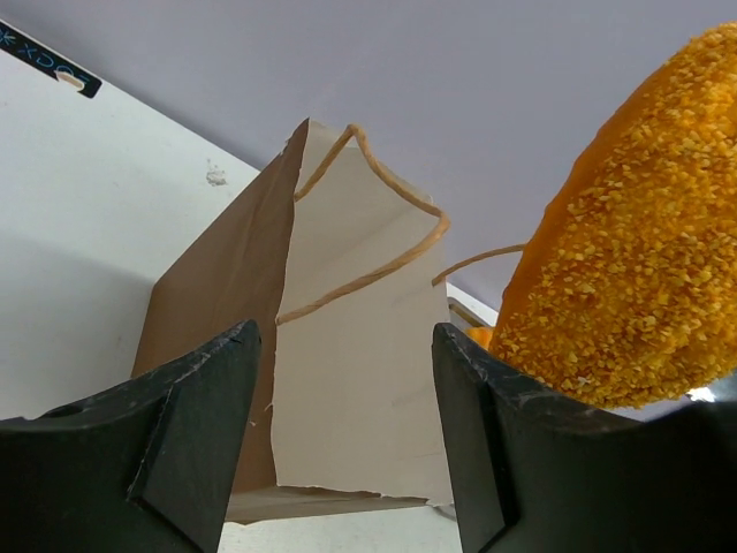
From where the camera sits, does the loaf at x=628, y=277 lie nearer than the point at x=100, y=424? (Y/N) N
depth of the point at x=388, y=307
Give it in cm. Number only. 31.6
How far does the camera sit from the point at x=325, y=186 (cm)? Number only. 29.2
I'd like the distance from the camera to the point at x=554, y=310. Give it in cm. Number only. 15.4
Out of the point at x=83, y=330 and the point at x=264, y=210, which is closer in? point at x=264, y=210
camera to the point at x=694, y=131 distance pls
Give it in cm. Number only. 14.1
